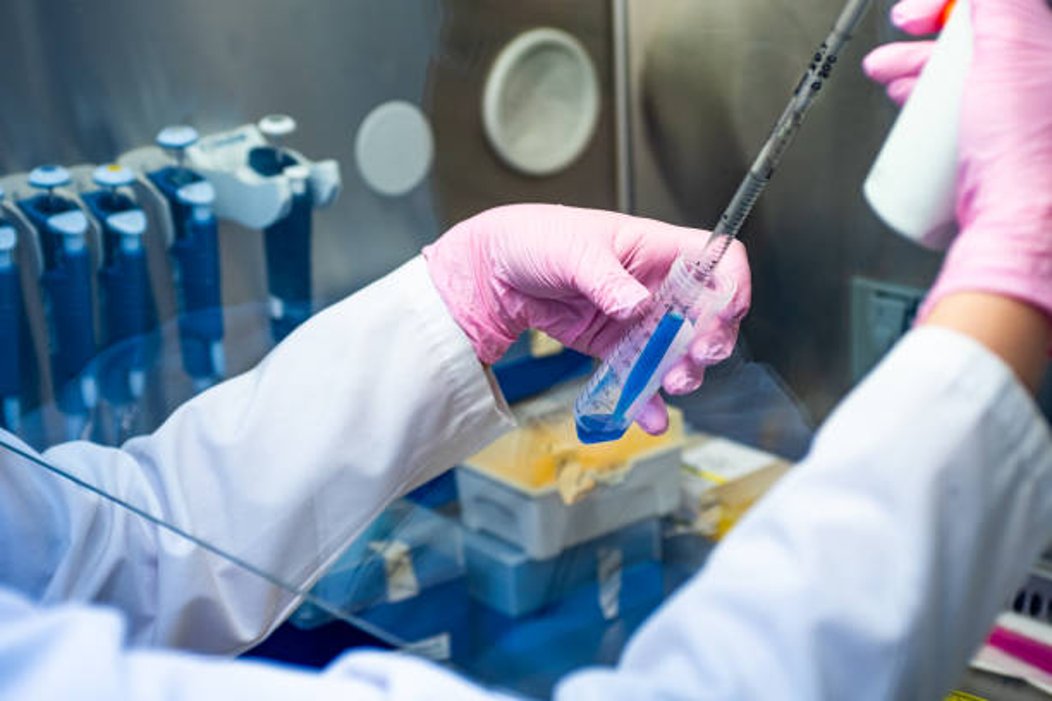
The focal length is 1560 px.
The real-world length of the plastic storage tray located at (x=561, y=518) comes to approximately 0.111m.
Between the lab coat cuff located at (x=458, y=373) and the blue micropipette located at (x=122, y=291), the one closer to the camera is the lab coat cuff.
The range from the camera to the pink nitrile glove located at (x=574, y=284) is 0.807m.
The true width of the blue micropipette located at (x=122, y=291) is 0.031m.
